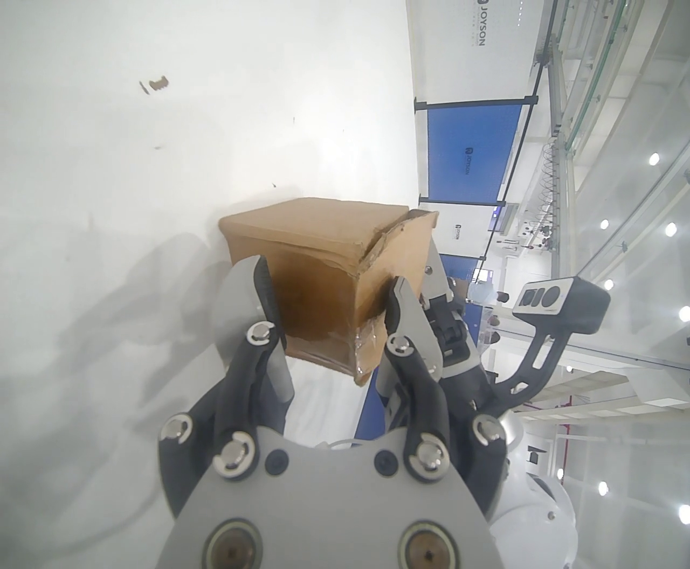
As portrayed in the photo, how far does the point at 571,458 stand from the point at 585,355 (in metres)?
2.394

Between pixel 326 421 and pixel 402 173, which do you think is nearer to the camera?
pixel 326 421

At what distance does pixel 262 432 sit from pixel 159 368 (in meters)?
0.078

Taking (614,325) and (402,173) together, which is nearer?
(402,173)

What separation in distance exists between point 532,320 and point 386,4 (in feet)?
1.185

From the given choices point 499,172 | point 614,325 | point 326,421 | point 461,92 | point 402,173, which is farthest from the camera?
point 614,325

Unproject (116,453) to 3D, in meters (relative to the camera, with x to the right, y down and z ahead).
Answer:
(-0.093, 0.072, 0.102)

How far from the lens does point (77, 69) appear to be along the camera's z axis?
0.229 ft

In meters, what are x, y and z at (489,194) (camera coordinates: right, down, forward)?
(1.987, -1.154, 3.269)

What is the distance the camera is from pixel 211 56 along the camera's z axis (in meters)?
0.109

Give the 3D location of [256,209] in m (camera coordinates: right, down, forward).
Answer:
(-0.046, -0.044, 0.151)

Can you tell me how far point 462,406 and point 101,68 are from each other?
0.159m

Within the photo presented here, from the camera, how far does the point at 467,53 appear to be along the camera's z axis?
83.95 inches

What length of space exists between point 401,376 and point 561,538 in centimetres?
21.1

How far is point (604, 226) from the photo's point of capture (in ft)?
13.670

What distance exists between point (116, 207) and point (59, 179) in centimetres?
1.8

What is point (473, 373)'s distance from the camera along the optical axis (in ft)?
0.637

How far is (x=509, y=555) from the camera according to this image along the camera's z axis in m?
0.157

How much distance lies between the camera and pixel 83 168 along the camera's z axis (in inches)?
3.08

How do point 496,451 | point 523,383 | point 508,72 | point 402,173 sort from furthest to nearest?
point 508,72 > point 402,173 > point 523,383 > point 496,451

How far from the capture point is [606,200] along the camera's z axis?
4.090 metres

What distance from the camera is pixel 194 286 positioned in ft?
0.409

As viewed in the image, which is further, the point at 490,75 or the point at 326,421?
the point at 490,75
